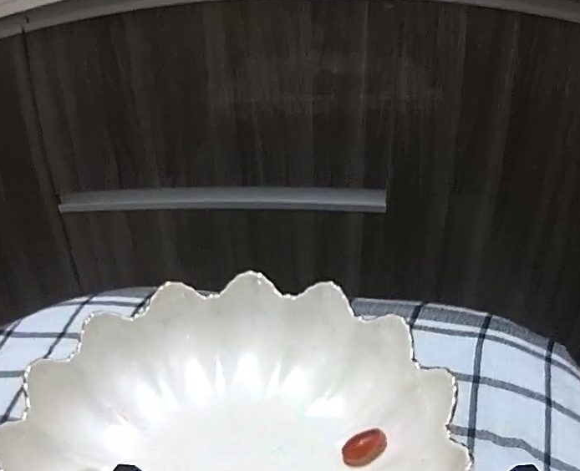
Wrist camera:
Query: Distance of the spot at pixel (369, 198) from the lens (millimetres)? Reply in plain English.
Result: I'd say 820 mm.
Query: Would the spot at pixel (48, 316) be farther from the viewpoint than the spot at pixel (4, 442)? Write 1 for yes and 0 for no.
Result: 1
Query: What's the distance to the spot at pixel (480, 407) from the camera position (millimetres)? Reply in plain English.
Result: I'd estimate 347 mm.
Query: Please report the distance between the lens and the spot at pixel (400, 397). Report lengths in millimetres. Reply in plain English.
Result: 318 mm, roughly.
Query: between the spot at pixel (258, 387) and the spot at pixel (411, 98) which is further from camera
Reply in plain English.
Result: The spot at pixel (411, 98) is more distant.
